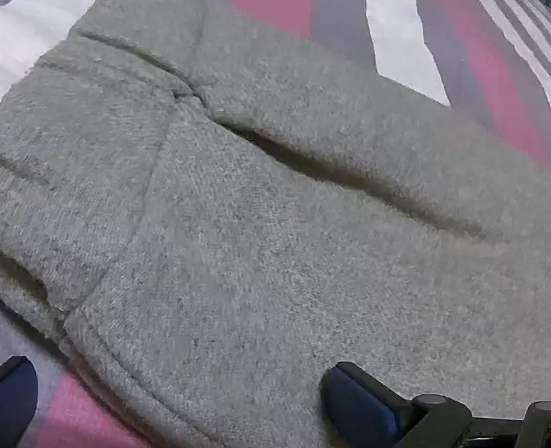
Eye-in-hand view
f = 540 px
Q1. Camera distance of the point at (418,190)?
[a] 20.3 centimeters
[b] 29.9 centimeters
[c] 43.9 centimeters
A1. a

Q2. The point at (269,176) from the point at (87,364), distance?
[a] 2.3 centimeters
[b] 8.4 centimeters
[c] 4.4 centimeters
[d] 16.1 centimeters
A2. b

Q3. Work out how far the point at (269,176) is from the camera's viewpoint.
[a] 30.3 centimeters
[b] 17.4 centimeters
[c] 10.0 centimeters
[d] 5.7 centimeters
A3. b

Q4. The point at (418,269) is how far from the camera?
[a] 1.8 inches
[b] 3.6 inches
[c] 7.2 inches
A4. c

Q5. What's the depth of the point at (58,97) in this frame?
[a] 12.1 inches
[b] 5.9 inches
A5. b

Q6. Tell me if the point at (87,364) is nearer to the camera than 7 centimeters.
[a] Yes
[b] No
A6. b

